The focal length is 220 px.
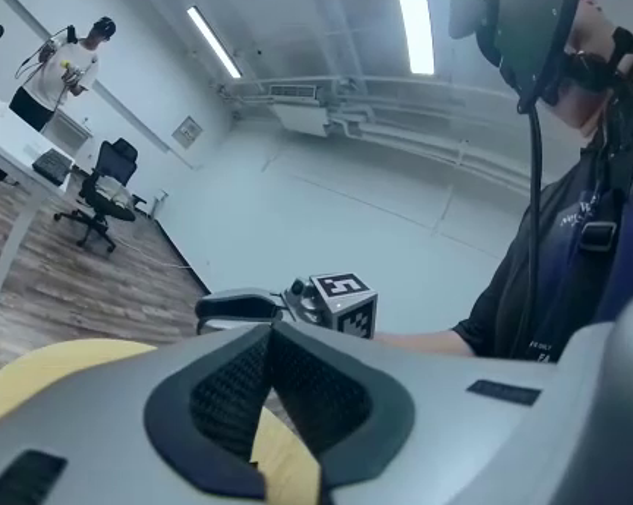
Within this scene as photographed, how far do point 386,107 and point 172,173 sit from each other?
15.623 ft

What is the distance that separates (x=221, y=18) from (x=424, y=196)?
4.36m

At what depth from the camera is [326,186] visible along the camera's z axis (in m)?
3.34

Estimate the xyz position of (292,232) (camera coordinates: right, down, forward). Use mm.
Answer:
(-357, -302, 3275)

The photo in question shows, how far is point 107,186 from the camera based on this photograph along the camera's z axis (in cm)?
174.4

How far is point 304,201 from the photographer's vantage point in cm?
338.1

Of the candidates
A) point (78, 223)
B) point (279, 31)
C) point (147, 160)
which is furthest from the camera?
point (147, 160)

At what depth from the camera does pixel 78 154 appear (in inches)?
97.57

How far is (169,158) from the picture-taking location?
13.347 feet

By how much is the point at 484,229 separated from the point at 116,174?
4.65m

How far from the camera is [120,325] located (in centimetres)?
134.9

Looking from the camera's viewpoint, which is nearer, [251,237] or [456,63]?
[456,63]

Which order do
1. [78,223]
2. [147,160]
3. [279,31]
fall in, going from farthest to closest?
[147,160], [279,31], [78,223]

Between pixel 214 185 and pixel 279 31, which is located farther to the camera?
pixel 214 185

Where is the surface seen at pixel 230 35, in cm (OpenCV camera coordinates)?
(-138.3, -375.8, 250.7)

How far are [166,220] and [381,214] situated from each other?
457.1cm

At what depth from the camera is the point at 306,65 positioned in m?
2.84

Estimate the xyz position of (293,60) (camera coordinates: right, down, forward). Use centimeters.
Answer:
(-27.6, -320.4, 284.0)

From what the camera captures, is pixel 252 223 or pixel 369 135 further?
pixel 252 223

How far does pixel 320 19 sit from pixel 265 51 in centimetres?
151.3

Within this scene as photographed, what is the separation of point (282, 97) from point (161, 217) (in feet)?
12.90

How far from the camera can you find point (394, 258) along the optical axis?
2.73 m

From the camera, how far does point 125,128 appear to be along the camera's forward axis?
296.9cm
